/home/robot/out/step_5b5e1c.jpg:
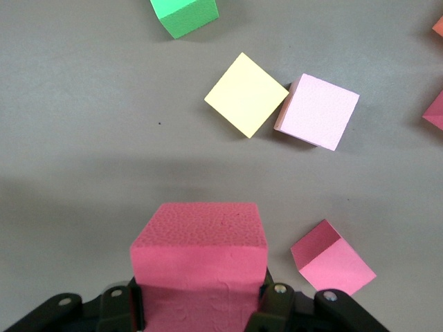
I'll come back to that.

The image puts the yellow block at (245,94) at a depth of 26.9 cm.
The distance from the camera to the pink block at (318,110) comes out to 26.4 cm.
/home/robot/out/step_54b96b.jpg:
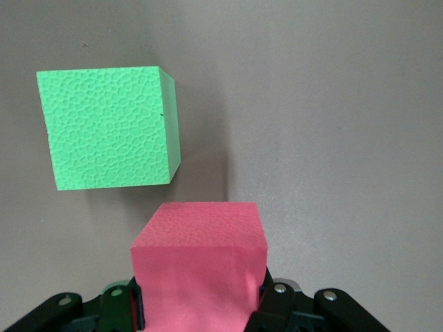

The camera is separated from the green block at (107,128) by 13.7 cm.
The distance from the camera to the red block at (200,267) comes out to 11.6 cm.
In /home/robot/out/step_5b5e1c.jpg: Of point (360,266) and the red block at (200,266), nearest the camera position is the red block at (200,266).
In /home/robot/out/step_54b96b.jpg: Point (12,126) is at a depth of 19.0 cm.
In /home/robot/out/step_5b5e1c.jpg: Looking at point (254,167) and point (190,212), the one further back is point (254,167).
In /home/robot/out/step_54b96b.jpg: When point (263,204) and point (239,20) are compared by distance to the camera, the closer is point (239,20).
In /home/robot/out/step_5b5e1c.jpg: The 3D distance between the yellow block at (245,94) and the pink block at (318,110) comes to 7.4 cm.
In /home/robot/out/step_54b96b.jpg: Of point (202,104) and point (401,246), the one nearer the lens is point (202,104).
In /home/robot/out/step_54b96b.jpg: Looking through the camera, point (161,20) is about 18.4 cm away.
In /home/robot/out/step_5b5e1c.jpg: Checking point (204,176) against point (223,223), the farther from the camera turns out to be point (204,176).
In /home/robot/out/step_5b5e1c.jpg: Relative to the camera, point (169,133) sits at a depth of 34.2 cm.
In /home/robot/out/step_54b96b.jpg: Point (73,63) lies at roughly 18.5 cm from the camera.
